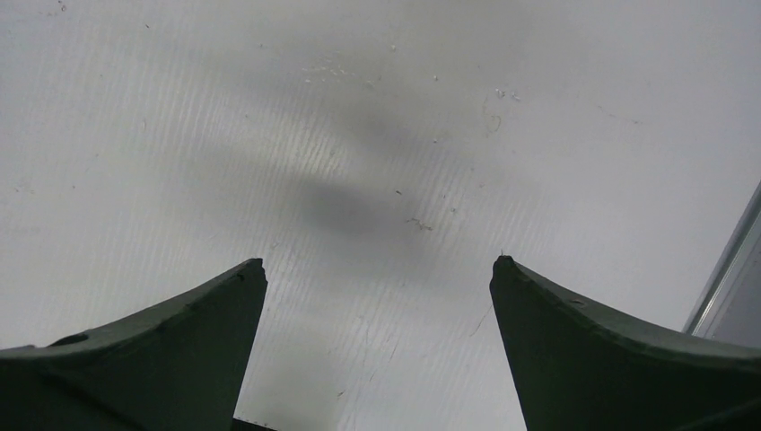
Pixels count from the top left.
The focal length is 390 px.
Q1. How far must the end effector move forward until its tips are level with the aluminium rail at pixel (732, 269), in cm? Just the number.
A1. 5.8

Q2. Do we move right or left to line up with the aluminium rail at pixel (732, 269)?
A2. right

